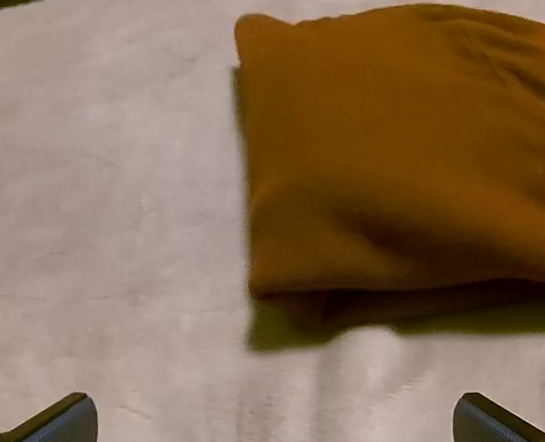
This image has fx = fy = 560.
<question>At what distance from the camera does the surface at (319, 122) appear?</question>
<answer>Roughly 286mm.</answer>
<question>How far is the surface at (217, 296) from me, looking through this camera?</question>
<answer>Roughly 293mm.</answer>
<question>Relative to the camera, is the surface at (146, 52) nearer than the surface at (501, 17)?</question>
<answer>No.</answer>
